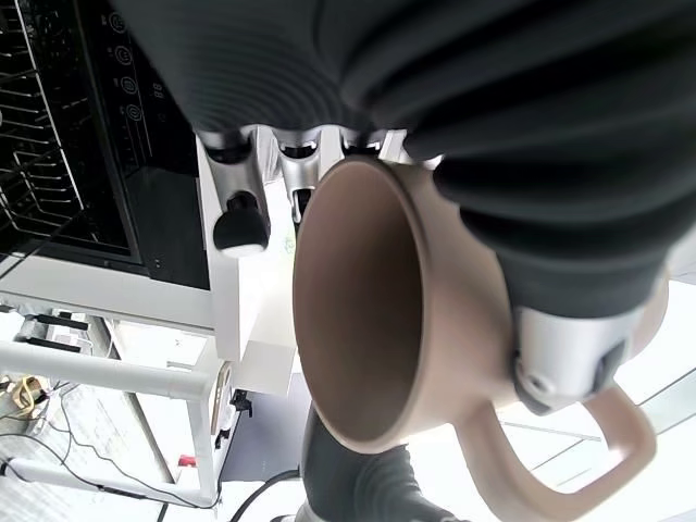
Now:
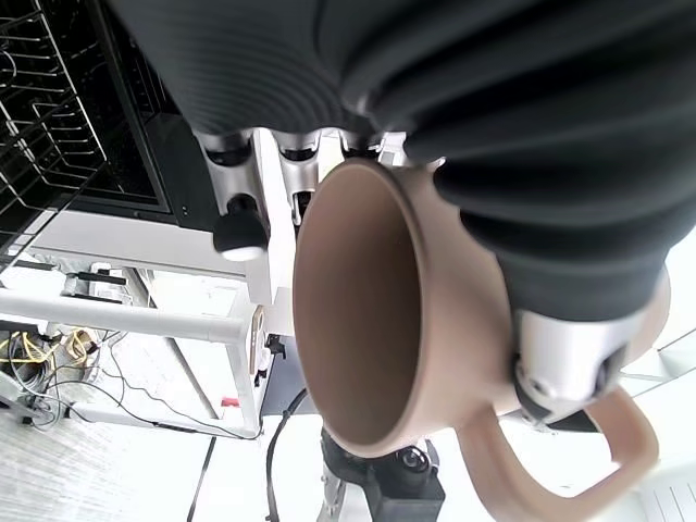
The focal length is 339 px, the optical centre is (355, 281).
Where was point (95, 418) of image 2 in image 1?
[33, 477]
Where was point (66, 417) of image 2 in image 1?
[2, 474]
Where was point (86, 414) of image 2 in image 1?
[24, 472]
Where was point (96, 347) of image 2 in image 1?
[45, 396]
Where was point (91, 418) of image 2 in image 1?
[29, 476]
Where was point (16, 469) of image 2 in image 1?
out of view
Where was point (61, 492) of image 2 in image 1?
out of view
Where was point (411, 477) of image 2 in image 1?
out of view
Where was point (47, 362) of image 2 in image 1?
out of view
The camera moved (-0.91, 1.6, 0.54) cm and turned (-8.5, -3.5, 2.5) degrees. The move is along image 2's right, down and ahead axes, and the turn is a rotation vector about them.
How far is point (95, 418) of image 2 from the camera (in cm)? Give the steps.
In image 1: (33, 477)
Lens distortion: small
Corrected for the turn = (33, 477) rotated by (8.5, 3.5, -2.5) degrees = (97, 418)
Disparity in x = 97 - 95 = 2 px, too small to triangulate
Estimated depth ≈ 136.7 cm
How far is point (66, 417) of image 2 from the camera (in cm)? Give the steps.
In image 1: (2, 474)
Lens distortion: small
Corrected for the turn = (2, 474) rotated by (8.5, 3.5, -2.5) degrees = (71, 416)
Disparity in x = 71 - 66 = 5 px, too small to triangulate
Estimated depth ≈ 122.2 cm
